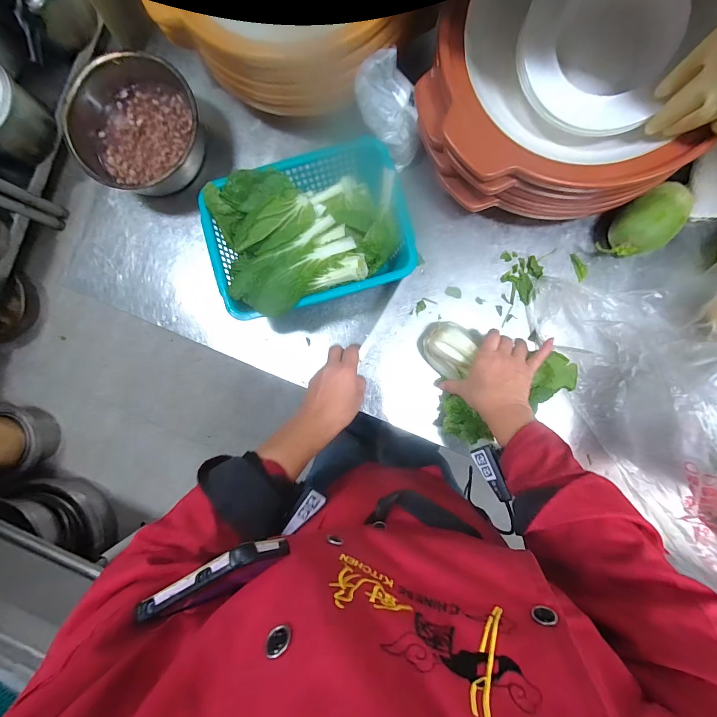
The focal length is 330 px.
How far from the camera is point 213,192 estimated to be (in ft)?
1.62

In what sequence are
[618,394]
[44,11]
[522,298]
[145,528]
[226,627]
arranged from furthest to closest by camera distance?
[44,11], [522,298], [618,394], [145,528], [226,627]

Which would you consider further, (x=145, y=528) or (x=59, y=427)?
(x=59, y=427)

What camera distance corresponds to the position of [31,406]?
4.602ft

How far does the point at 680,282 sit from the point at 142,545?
32.56 inches

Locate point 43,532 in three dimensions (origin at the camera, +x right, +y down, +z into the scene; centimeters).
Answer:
(-110.1, 60.9, 116.3)

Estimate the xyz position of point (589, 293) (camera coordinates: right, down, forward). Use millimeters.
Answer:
(348, -98, 500)

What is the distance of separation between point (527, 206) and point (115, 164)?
0.68 meters

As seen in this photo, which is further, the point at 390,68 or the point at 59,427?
the point at 59,427

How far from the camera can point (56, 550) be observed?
3.450ft

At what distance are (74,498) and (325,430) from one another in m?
1.37

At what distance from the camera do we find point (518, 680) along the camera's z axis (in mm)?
168

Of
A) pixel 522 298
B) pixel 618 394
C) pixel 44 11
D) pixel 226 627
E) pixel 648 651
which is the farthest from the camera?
pixel 44 11

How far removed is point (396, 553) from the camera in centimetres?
25.9

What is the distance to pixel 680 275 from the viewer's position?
54.7 centimetres

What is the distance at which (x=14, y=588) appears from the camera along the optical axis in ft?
3.05

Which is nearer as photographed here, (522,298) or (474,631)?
(474,631)

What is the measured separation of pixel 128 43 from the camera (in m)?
0.61

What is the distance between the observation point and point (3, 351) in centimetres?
148.3

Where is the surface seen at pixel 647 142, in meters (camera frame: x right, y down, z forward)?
(0.371, -0.277, 0.427)

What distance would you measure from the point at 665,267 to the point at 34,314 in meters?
2.15

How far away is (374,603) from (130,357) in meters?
1.57

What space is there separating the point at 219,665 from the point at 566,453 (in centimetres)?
36.2
